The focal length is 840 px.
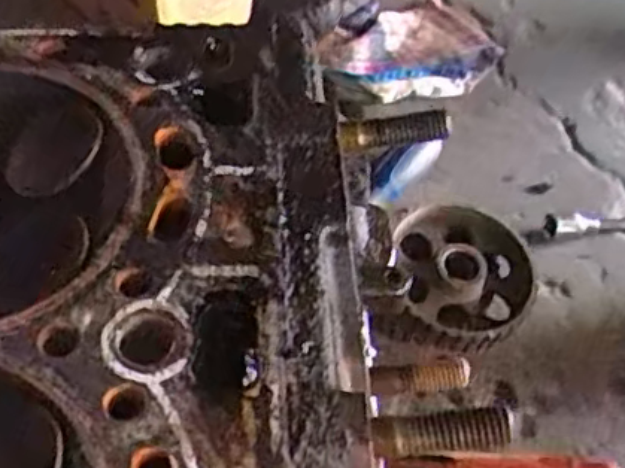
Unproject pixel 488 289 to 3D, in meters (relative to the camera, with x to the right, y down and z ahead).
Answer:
(0.113, 0.036, 0.540)

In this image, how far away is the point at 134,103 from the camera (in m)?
0.190

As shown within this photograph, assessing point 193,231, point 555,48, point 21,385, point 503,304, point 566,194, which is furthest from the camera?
point 555,48

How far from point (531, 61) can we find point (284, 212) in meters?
0.552

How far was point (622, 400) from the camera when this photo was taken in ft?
1.754

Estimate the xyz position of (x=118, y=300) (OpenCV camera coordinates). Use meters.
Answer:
(-0.037, 0.013, 0.160)

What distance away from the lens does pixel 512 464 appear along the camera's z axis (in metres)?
0.257

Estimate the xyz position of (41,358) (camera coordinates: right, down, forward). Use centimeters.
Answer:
(-5.0, 2.3, 15.2)

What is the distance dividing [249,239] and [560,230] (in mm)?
461

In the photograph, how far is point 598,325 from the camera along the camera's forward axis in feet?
1.827

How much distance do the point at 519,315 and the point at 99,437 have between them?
41.7cm

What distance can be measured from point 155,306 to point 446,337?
1.238ft

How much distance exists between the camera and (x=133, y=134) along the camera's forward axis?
184 mm

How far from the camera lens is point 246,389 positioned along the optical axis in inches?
5.95

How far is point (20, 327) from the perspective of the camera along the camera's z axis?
156 millimetres

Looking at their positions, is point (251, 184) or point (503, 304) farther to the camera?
point (503, 304)

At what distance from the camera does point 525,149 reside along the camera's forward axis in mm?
625

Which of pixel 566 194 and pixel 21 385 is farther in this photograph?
pixel 566 194

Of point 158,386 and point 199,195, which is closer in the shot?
point 158,386

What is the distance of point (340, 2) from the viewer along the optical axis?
694 millimetres

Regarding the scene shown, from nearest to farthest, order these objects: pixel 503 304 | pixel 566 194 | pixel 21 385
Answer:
pixel 21 385 → pixel 503 304 → pixel 566 194
